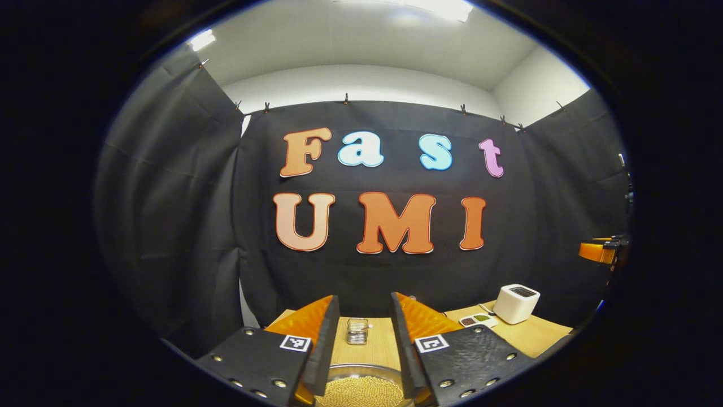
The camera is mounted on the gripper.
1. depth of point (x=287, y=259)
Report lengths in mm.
781 millimetres
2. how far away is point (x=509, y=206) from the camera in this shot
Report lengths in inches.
26.3 inches
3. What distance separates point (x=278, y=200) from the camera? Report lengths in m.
0.788 metres
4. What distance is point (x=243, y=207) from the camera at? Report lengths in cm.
77.8 centimetres
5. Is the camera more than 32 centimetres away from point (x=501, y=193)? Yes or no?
yes
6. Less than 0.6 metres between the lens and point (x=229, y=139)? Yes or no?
no
